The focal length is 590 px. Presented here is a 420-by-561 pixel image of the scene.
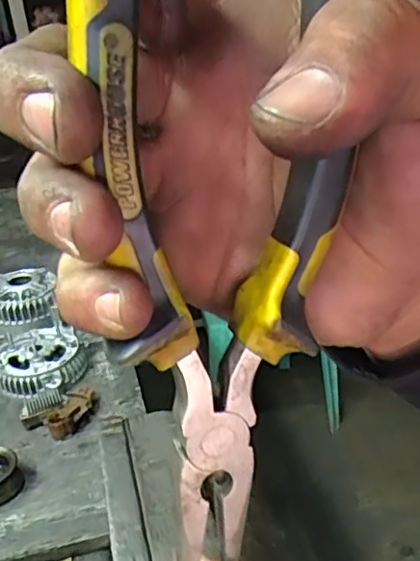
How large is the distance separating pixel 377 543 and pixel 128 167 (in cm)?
167.9

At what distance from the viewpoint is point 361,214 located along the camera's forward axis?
15.9 centimetres

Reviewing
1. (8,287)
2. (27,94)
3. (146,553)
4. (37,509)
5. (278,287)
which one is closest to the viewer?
(27,94)

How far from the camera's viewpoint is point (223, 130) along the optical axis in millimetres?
164

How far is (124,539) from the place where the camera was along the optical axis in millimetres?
262

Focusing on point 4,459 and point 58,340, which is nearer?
point 4,459

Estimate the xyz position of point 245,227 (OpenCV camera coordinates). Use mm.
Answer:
(10, -15, 171)

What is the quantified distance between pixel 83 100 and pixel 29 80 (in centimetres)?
1.2

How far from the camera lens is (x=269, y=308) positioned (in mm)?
155

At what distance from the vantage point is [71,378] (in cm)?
78.0

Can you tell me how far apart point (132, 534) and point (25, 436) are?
0.485 m

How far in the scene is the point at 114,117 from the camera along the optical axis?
0.417 feet

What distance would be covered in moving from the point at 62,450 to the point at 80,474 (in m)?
0.048

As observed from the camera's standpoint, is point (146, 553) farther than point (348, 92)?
Yes

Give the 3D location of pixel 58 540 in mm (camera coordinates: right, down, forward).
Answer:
(-149, 256, 573)

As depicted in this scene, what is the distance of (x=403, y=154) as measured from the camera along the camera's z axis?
14.1cm

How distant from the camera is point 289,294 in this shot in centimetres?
15.8

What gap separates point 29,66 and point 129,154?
26 millimetres

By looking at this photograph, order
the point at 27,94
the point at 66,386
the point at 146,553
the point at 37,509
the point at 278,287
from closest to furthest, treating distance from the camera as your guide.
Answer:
1. the point at 27,94
2. the point at 278,287
3. the point at 146,553
4. the point at 37,509
5. the point at 66,386

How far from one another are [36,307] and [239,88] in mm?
804

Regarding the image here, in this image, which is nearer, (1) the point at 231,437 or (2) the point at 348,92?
(2) the point at 348,92

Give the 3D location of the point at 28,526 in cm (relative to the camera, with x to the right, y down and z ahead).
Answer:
(-18.2, 24.7, 58.5)

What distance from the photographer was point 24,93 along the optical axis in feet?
0.387
